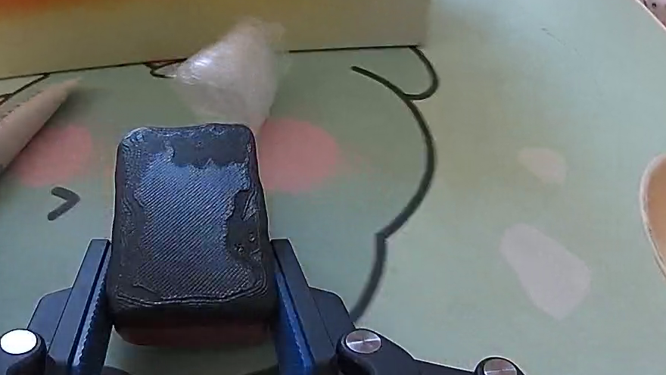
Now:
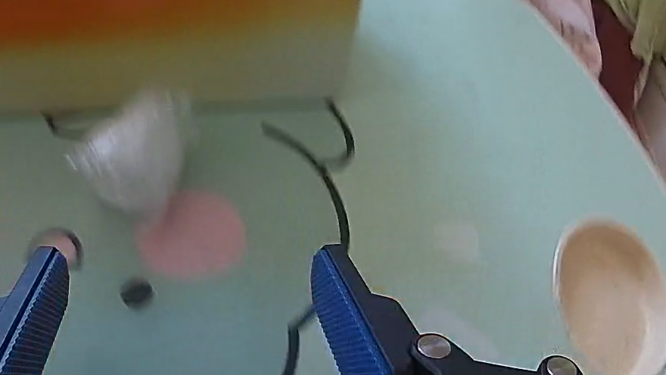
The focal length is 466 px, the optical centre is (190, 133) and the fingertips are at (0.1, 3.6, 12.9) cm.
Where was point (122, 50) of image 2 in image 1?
out of view
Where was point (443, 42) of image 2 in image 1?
out of view
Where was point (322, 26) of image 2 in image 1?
out of view
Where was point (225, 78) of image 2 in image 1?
[314, 19]
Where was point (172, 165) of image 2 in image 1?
[267, 86]
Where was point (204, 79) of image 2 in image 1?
[295, 21]
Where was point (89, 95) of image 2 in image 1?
[187, 44]
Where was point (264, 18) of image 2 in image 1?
out of view
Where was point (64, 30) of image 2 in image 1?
out of view
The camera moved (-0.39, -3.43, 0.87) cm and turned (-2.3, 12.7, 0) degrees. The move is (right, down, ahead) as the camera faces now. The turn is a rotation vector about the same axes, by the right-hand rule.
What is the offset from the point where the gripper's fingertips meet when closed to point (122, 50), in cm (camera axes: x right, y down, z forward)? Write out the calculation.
In image 1: out of view, so can't triangulate
Depth by eye ≈ 17.6 cm
Right of the camera = (x − centre x) × depth ÷ focal length = (122 − 190) × 17.6 ÷ 466 = -2.6 cm
Down from the camera = (y − centre y) × depth ÷ focal length = (50 − 133) × 17.6 ÷ 466 = -3.1 cm
From the fingertips = (right, down, depth) − fingertips = (-2.6, -3.1, 17.6) − (0.1, 3.6, 12.9) = (-2.7, -6.7, 4.7) cm
Is that point where the fingertips would close? no
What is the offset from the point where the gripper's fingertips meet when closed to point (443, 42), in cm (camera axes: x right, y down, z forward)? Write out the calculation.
In image 1: out of view, so can't triangulate
Depth by eye ≈ 23.5 cm
Right of the camera ≈ 14.4 cm
Down from the camera ≈ -5.3 cm
From the fingertips = (right, down, depth) − fingertips = (14.4, -5.3, 23.5) − (0.1, 3.6, 12.9) = (14.3, -8.9, 10.6) cm
Is that point where the fingertips would close? no
